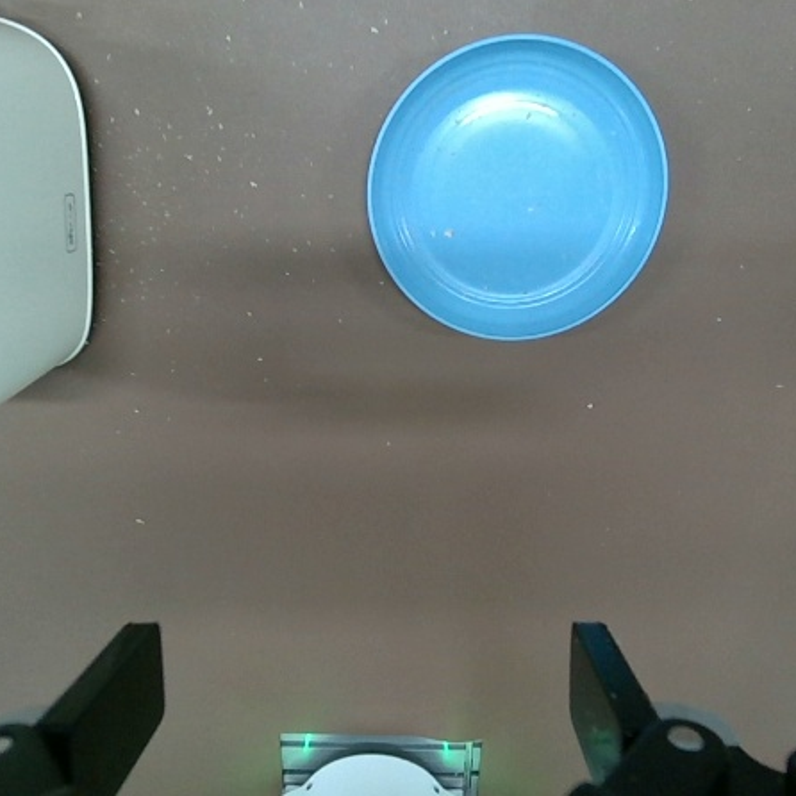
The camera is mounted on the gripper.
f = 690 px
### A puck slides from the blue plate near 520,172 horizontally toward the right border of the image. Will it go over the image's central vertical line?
No

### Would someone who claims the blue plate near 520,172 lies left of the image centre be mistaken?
Yes

